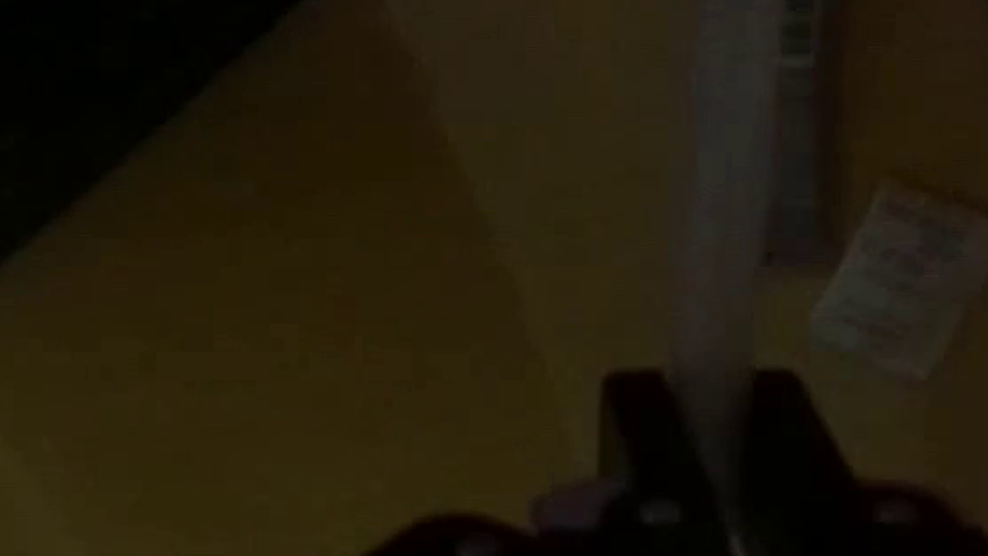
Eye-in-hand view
(1) If the photo were cut vertically halfway between the black pouch and the flat packet seen at (910, 279), would the black pouch be on the right or left piece? Format: JSON
Solution: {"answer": "left"}
(2) In a horizontally flipped copy of this photo, is the black pouch to the right or left of the purple-ended tube? Format: JSON
Solution: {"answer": "right"}
